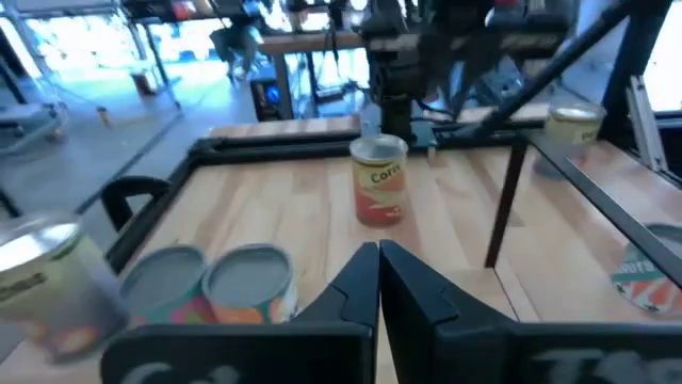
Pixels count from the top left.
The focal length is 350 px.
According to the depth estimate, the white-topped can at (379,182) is 0.397 m from the camera.
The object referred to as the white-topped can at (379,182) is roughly 0.111 m long.
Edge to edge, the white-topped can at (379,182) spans 0.059 m.
